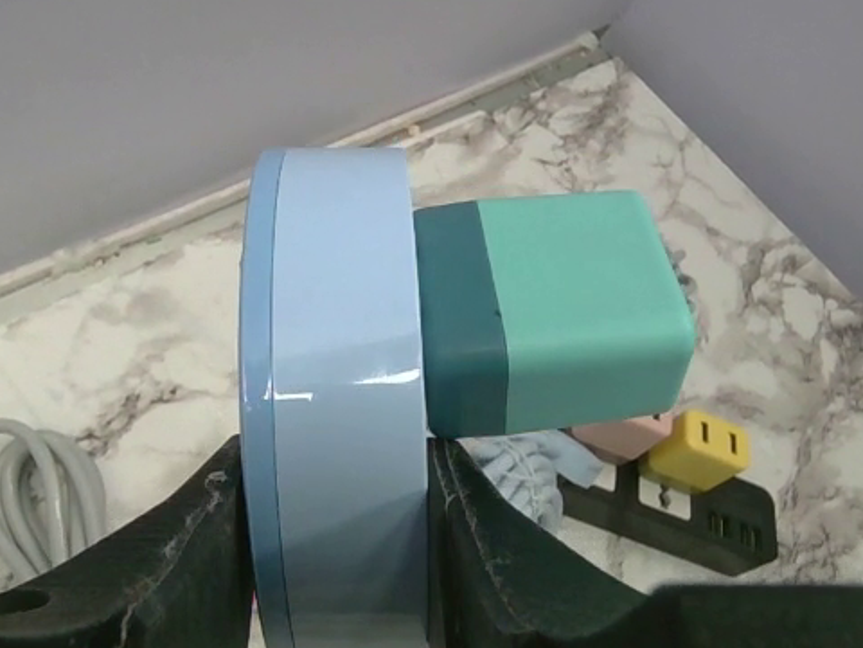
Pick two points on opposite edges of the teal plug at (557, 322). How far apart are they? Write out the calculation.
Actual size ~ 4.3 cm
Edges: (548, 195), (565, 426)
Size in the image = sqrt((565 - 548)**2 + (426 - 195)**2) = 232 px
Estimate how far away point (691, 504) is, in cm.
44.5
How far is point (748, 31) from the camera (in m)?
0.663
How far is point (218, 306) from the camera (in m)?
0.433
